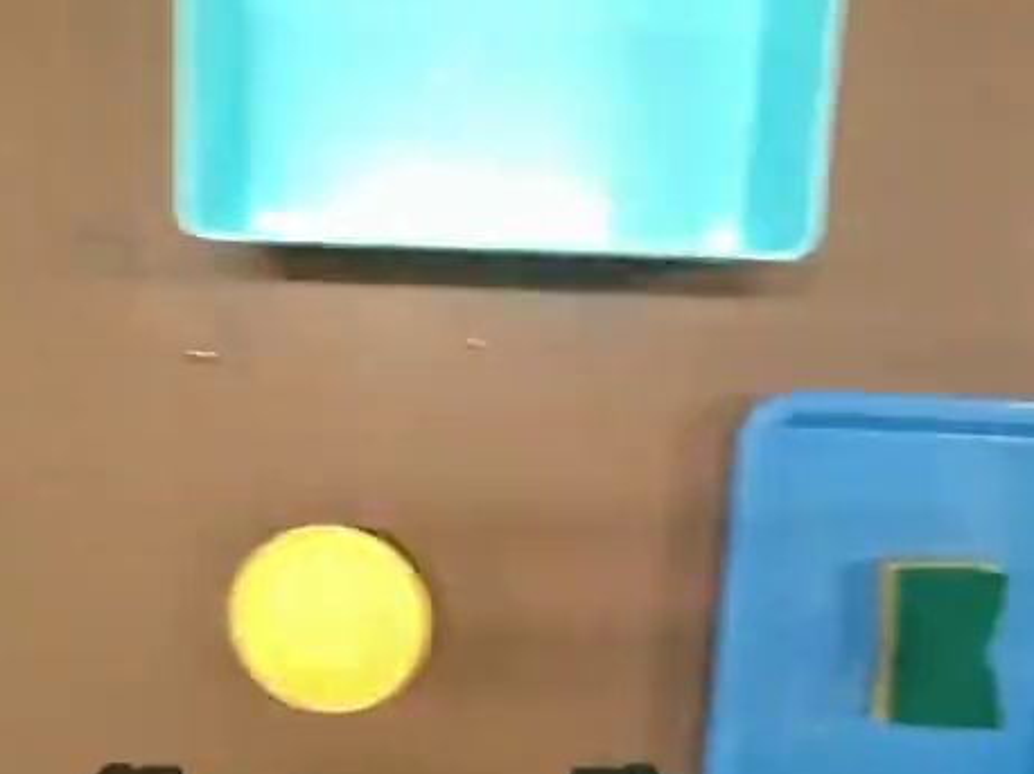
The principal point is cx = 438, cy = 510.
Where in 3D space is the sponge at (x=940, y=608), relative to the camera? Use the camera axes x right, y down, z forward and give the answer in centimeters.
[31.2, 6.1, 54.0]
